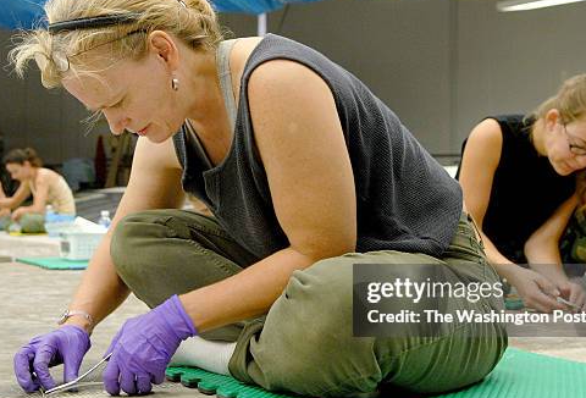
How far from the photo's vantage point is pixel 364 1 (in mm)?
11906

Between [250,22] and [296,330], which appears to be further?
[250,22]

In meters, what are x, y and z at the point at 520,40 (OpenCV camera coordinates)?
(2.49, -1.73, 10.15)

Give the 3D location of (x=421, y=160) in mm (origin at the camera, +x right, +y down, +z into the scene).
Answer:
(223, -67, 1603)

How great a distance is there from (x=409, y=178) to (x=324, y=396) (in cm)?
39

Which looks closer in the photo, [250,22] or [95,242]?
[95,242]

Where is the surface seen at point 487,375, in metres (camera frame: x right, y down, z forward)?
(0.37, 0.33, 1.73)

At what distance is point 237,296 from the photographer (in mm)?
1473

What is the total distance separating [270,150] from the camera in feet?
4.62

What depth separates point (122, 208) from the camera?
187 centimetres

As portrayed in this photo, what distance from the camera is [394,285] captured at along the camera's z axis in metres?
1.42

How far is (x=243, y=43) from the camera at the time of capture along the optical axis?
1547mm

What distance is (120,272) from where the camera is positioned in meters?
1.79

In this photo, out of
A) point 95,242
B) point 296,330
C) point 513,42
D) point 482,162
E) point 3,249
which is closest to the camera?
point 296,330

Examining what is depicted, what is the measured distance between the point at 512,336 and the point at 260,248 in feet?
3.22

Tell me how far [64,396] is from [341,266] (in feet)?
2.00

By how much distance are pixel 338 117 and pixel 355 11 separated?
10.8 meters

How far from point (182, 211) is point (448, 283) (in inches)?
23.3

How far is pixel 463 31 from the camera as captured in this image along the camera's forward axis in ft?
36.4

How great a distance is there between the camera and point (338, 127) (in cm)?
140

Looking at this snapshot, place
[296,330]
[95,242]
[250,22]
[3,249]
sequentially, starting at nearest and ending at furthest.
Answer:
[296,330]
[95,242]
[3,249]
[250,22]

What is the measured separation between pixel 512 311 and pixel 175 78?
1518 millimetres

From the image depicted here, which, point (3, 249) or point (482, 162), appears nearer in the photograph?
point (482, 162)
